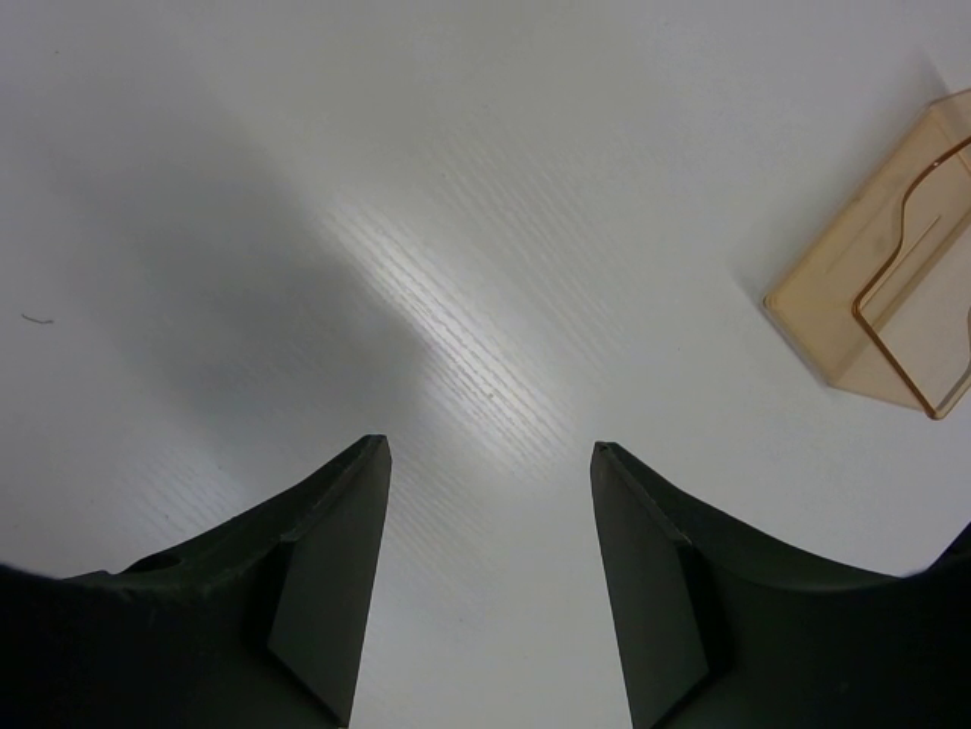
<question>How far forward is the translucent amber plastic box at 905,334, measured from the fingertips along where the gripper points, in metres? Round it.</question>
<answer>0.16 metres.</answer>
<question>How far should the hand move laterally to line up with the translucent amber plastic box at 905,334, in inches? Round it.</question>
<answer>Right by 9 inches.</answer>
